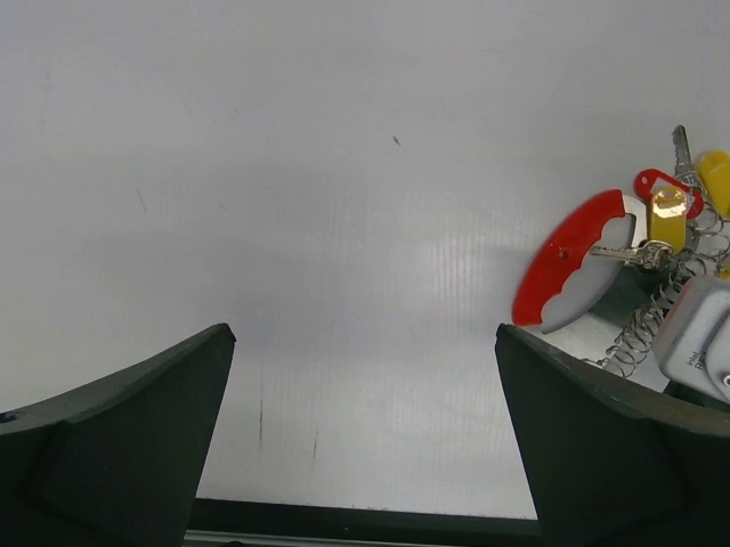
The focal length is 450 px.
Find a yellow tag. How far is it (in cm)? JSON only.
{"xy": [713, 170], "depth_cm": 30.4}
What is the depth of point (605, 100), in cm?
30.3
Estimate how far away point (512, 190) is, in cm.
30.9
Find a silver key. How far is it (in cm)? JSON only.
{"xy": [653, 255], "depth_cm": 31.1}
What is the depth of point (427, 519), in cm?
33.3
